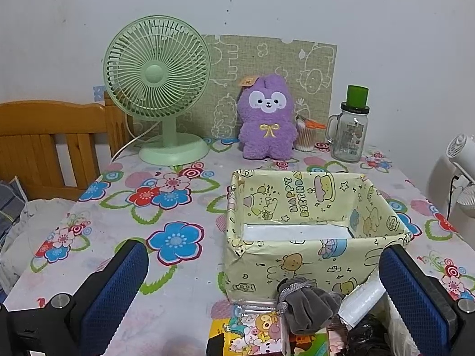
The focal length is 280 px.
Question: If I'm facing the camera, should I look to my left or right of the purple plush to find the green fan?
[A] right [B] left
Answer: A

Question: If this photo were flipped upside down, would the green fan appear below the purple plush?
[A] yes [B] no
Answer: A

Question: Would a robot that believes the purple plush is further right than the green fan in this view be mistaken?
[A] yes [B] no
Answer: B

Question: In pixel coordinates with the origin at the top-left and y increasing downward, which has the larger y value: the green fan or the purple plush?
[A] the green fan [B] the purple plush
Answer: B

